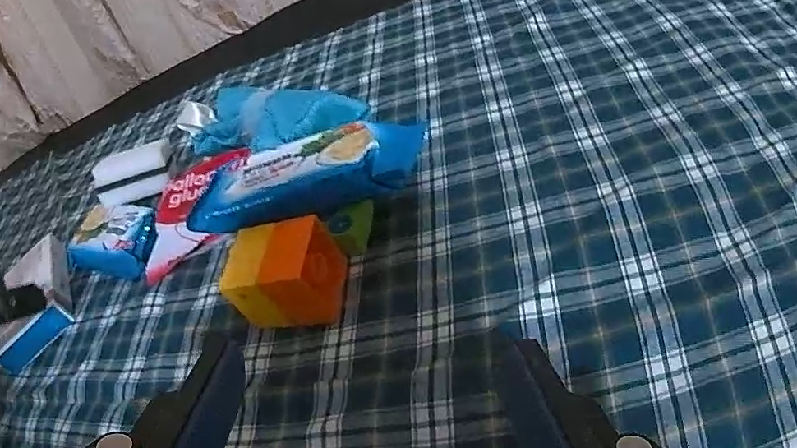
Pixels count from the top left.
### Measured side to side, is the orange-yellow block at (285, 273) larger than 2.1 centimetres? Reply YES or NO.
YES

### Whats the length of the glue packet at (321, 173)
Approximately 10.6 centimetres.

### The box at (43, 265) vs the green block at (349, 224), which is nearer the lens?
Should be the green block.

### So how far is the box at (43, 265) from the orange-yellow block at (285, 273)?
It's about 22.2 centimetres.

